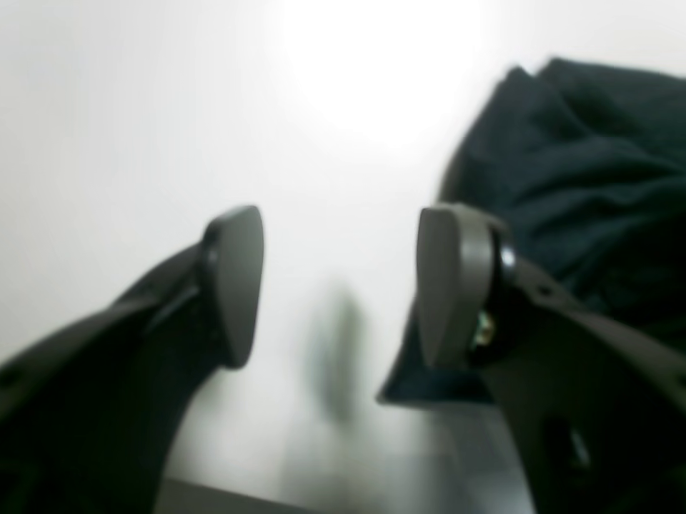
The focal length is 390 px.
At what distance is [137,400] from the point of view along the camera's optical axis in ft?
0.230

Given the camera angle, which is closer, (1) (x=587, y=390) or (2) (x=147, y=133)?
(1) (x=587, y=390)

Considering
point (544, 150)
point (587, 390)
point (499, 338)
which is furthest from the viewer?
point (544, 150)

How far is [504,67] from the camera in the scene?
0.171 metres

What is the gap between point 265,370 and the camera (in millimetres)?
190

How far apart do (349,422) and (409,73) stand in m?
0.169

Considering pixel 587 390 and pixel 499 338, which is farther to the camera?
pixel 499 338

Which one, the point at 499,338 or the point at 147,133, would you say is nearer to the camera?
the point at 499,338

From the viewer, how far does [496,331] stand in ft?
0.288

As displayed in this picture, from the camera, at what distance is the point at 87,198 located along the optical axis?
0.171 metres

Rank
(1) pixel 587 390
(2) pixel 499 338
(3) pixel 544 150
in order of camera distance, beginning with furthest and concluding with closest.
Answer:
1. (3) pixel 544 150
2. (2) pixel 499 338
3. (1) pixel 587 390

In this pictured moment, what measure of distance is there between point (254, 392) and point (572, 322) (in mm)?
160

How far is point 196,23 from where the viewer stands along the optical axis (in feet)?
0.530

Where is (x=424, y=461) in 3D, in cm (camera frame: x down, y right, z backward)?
(11.0, 4.4, -20.6)

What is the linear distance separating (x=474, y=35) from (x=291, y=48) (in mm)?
79

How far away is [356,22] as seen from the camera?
164 millimetres

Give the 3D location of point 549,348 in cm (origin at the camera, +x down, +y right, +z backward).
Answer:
(1.7, 3.9, -7.2)

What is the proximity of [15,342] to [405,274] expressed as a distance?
7.25 inches

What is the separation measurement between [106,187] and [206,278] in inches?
4.72

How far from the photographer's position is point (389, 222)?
0.181m

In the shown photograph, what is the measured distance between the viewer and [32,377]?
0.054 metres

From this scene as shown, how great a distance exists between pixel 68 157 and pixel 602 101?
0.236 metres

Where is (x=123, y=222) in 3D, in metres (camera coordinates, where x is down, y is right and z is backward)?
(-0.015, -0.097, -0.173)
